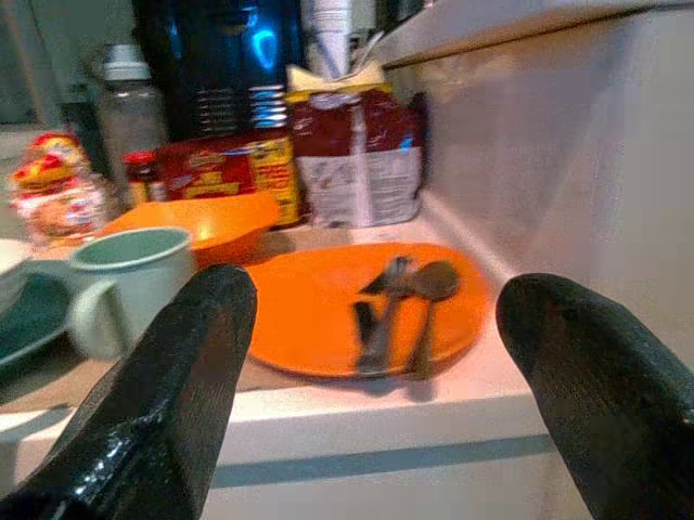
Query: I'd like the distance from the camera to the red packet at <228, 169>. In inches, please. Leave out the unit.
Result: 21.5
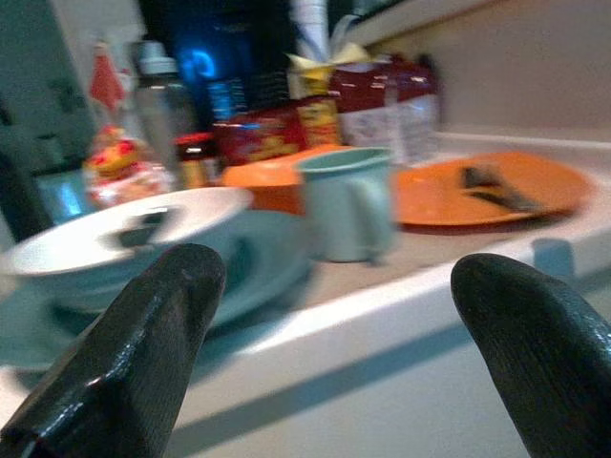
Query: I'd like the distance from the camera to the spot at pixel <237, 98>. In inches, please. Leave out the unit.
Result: 28.2
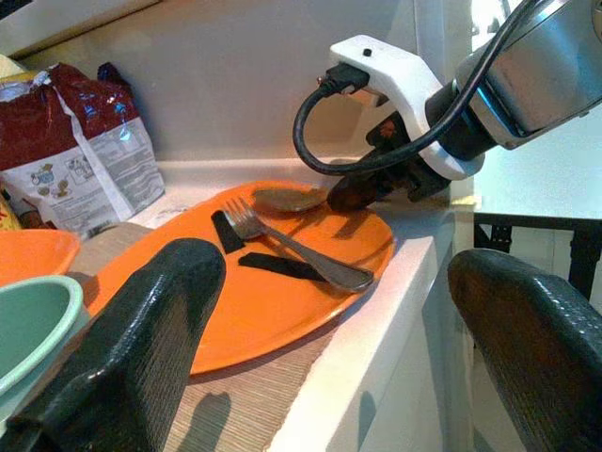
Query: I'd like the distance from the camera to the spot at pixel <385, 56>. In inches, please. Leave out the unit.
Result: 8.8
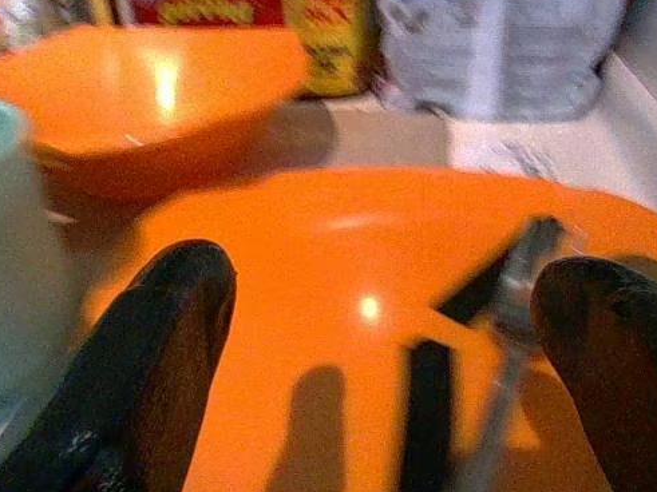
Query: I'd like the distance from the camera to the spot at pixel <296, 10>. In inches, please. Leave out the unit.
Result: 13.8
